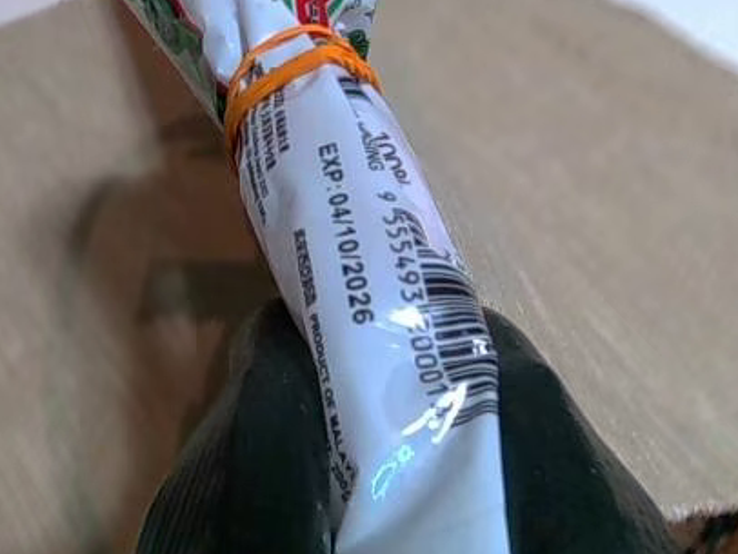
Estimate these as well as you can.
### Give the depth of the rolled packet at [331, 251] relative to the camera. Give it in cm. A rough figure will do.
Approx. 8 cm

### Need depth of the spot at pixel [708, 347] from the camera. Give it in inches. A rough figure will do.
Approx. 8 in

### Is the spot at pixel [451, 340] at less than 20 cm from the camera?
Yep

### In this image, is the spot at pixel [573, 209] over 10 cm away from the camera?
Yep

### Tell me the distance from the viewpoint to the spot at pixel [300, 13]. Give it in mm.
Approx. 115 mm

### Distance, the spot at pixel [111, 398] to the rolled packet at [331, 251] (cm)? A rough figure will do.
Approx. 13 cm

